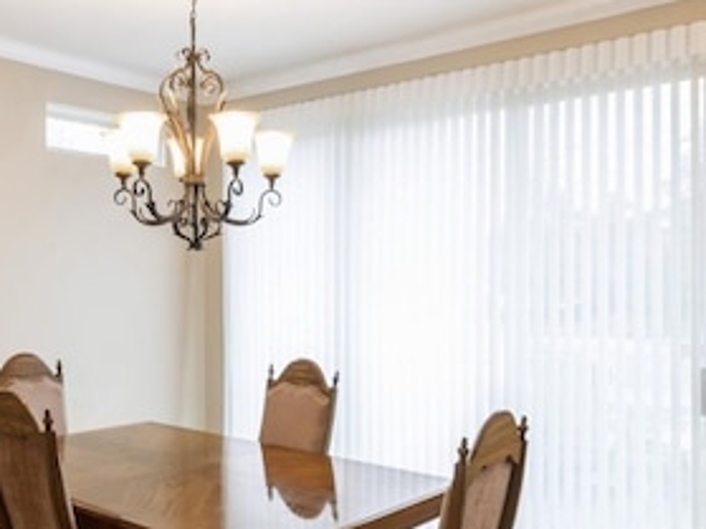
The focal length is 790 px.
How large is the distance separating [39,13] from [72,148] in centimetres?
100

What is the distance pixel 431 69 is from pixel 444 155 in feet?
1.64

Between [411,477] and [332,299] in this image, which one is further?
[332,299]

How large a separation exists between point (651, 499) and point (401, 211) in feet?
6.02

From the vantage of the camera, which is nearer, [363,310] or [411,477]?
[411,477]

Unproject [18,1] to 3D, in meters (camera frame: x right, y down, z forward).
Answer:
(-1.56, -1.22, 3.55)

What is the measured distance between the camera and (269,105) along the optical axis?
504 centimetres

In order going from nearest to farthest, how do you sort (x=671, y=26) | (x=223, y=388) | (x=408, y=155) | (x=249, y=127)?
(x=249, y=127)
(x=671, y=26)
(x=408, y=155)
(x=223, y=388)

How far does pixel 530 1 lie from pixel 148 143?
2.07 m

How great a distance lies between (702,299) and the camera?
11.4 ft

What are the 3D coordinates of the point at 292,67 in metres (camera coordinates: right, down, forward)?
(-0.38, -1.19, 4.81)

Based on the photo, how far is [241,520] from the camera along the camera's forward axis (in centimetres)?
226

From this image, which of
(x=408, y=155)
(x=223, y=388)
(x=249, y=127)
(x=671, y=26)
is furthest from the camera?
(x=223, y=388)

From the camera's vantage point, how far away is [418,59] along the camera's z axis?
4364mm

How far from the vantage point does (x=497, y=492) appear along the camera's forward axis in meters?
2.12

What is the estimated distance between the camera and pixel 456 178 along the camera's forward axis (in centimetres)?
413

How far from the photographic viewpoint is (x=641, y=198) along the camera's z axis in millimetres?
3597

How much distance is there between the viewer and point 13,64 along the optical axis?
13.7 feet

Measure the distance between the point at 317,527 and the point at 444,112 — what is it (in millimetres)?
2550

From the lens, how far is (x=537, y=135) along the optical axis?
3.88m

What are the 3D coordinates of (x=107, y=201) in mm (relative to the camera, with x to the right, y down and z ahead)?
(-1495, -382, 4644)

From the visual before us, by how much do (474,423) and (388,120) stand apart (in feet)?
5.53
